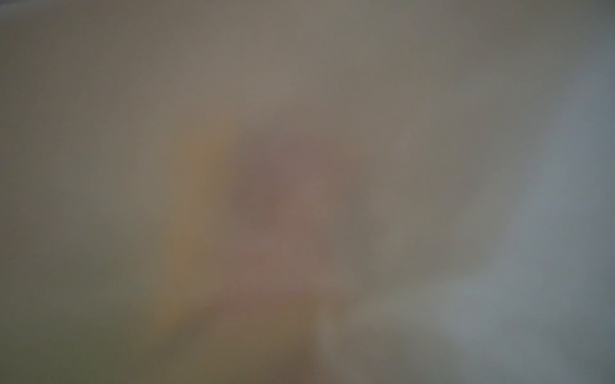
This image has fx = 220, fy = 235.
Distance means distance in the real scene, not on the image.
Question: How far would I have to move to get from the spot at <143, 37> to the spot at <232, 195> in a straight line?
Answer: The estimated distance from the spot at <232, 195> to the spot at <143, 37> is 12.7 centimeters.

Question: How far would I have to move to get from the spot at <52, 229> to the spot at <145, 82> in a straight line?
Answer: The estimated distance from the spot at <145, 82> to the spot at <52, 229> is 12.2 centimeters.

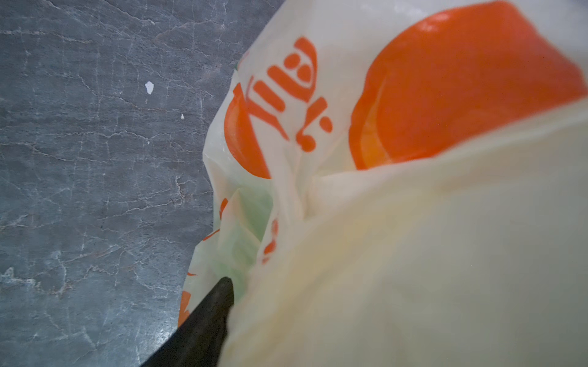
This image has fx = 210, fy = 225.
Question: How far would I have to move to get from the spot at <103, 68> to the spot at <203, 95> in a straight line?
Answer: The estimated distance from the spot at <203, 95> to the spot at <103, 68> is 7.7 centimeters.

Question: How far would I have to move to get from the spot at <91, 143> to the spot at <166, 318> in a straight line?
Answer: The estimated distance from the spot at <166, 318> to the spot at <91, 143> is 13.5 centimeters.

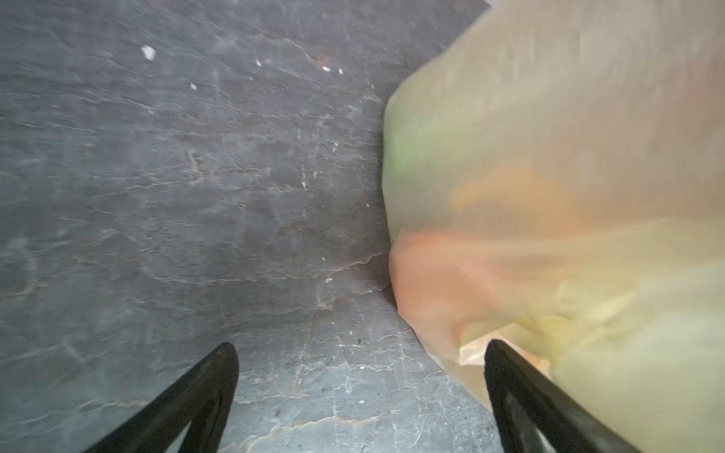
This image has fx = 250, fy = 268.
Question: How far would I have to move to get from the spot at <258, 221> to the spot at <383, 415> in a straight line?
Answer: The estimated distance from the spot at <383, 415> to the spot at <258, 221> is 14.8 centimeters.

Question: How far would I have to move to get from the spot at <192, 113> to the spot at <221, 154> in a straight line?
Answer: The estimated distance from the spot at <221, 154> to the spot at <192, 113> is 3.3 centimeters.

